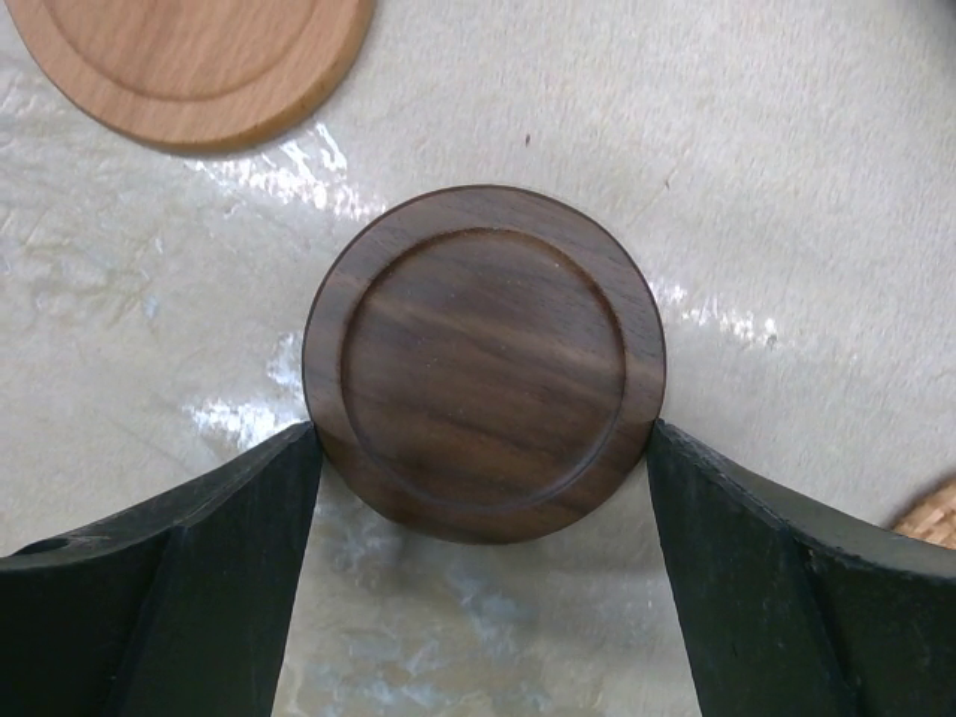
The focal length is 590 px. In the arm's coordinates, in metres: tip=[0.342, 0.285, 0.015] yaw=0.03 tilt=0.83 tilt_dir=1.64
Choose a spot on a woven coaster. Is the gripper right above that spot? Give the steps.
Woven coaster: at (931, 522)
Where the gripper would land: (484, 438)
Gap right in the image ≈ 0.113 m
Gap up in the image ≈ -0.021 m
Image right, in the arm's axes = (cos(yaw), sin(yaw)) = (cos(0.03), sin(0.03)) = (1.000, 0.030)
Image up, in the arm's axes = (-sin(yaw), cos(yaw)) = (-0.030, 1.000)
Move = gap right × image right + gap up × image up = 0.113 × (1.000, 0.030) + (-0.021) × (-0.030, 1.000) = (0.114, -0.018) m
Goal = tip + move = (0.342, 0.285) + (0.114, -0.018) = (0.456, 0.267) m
Distance to move = √(0.114² + (-0.018)²) = 0.115 m
Lined up (within 0.02 m)? 0.115 ≥ 0.02, so no
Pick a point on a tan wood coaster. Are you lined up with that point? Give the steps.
Tan wood coaster: at (181, 75)
Where the gripper would land: (484, 438)
Gap right in the image ≈ -0.071 m
Gap up in the image ≈ 0.089 m
Image right, in the arm's axes = (cos(yaw), sin(yaw)) = (cos(0.03), sin(0.03)) = (1.000, 0.030)
Image up, in the arm's axes = (-sin(yaw), cos(yaw)) = (-0.030, 1.000)
Move = gap right × image right + gap up × image up = -0.071 × (1.000, 0.030) + 0.089 × (-0.030, 1.000) = (-0.074, 0.087) m
Goal = tip + move = (0.342, 0.285) + (-0.074, 0.087) = (0.268, 0.372) m
Distance to move = √((-0.074)² + 0.087²) = 0.114 m
Lined up (within 0.02 m)? 0.114 ≥ 0.02, so no
